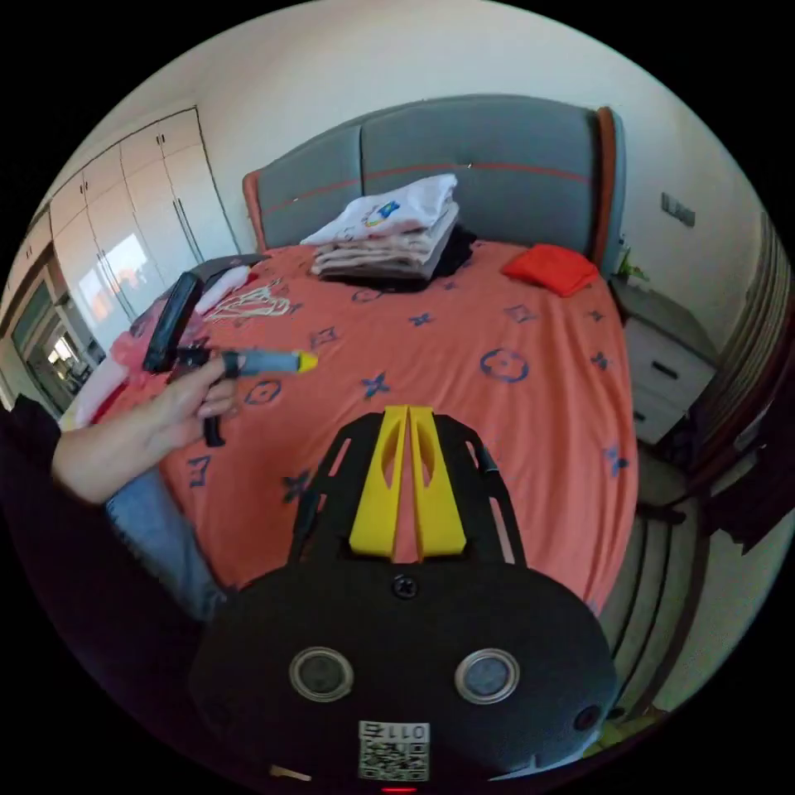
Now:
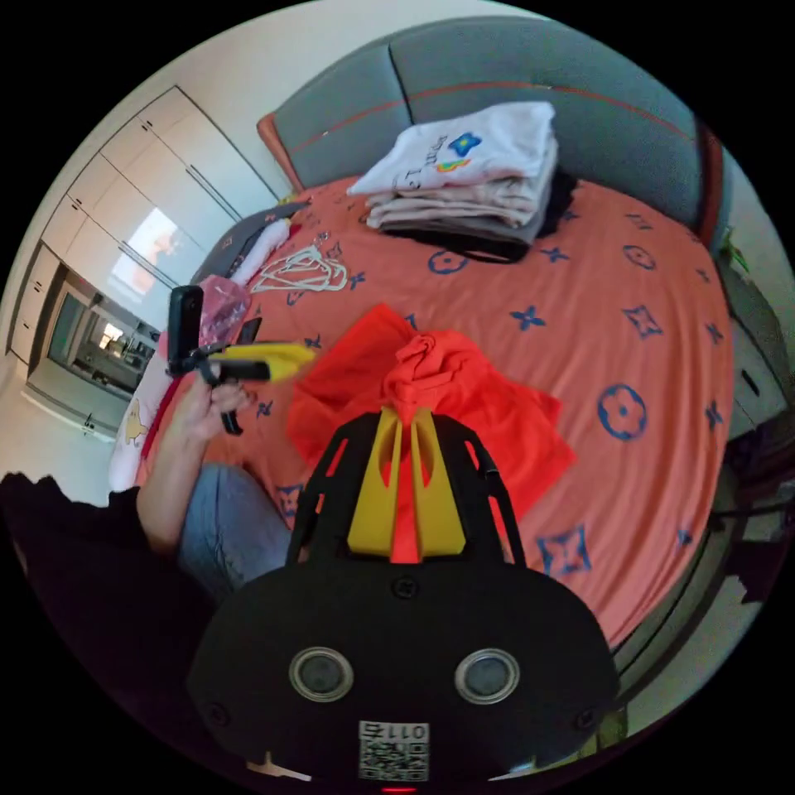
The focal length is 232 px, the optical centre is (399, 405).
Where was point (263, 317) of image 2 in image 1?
[211, 336]
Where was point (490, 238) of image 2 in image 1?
[400, 277]
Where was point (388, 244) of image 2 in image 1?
[325, 286]
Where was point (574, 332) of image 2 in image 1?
[457, 325]
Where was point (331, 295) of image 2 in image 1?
[274, 318]
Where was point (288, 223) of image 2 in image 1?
[248, 270]
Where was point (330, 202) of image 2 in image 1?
[286, 258]
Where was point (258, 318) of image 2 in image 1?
[206, 337]
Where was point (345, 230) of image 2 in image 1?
[294, 278]
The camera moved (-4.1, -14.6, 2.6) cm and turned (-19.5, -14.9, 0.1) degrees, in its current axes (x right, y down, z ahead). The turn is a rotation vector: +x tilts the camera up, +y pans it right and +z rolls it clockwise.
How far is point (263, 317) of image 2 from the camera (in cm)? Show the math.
In image 1: (211, 336)
Lens distortion: too large to triangulate
Depth ≈ 49.9 cm
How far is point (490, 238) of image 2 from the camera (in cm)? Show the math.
In image 1: (400, 277)
Lens distortion: too large to triangulate
Depth ≈ 30.2 cm
